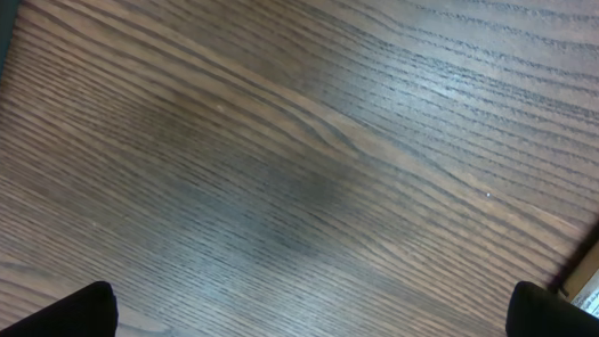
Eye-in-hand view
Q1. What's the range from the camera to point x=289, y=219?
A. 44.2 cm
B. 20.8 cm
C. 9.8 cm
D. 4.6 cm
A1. B. 20.8 cm

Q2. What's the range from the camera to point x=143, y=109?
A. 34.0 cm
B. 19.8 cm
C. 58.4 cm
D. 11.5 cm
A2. B. 19.8 cm

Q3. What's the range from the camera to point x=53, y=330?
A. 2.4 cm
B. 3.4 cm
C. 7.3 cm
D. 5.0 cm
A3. C. 7.3 cm

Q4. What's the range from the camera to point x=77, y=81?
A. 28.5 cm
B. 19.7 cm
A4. B. 19.7 cm

